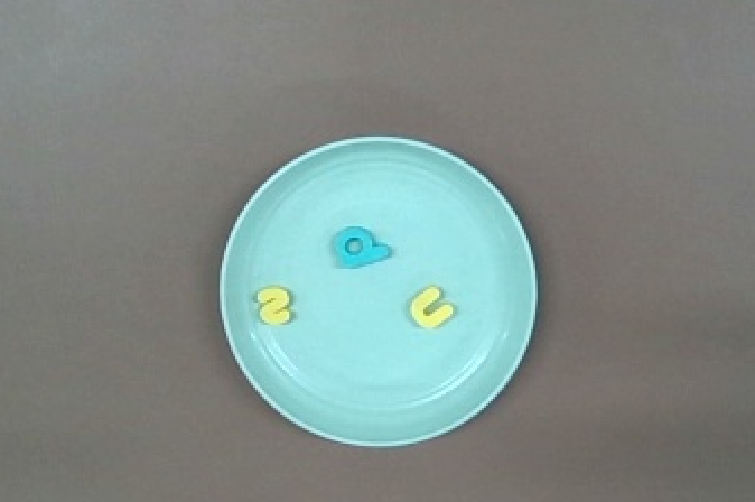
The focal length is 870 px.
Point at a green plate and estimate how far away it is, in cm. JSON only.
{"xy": [386, 382], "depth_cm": 57.8}
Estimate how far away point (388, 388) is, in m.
0.58
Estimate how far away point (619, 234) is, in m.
0.56
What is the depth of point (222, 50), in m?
0.54
